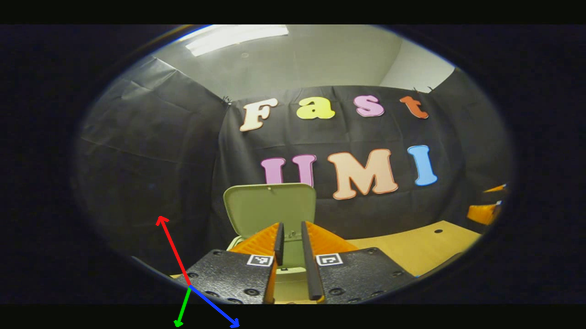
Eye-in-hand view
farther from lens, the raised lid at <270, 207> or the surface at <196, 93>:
The surface at <196, 93>.
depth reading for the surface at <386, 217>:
62.0 cm.
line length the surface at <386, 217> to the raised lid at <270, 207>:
67.1 cm.
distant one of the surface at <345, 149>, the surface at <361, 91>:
The surface at <361, 91>.
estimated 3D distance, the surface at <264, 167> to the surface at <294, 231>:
53.0 cm.
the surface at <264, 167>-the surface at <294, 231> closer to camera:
The surface at <294, 231>.
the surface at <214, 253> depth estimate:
6.7 cm.
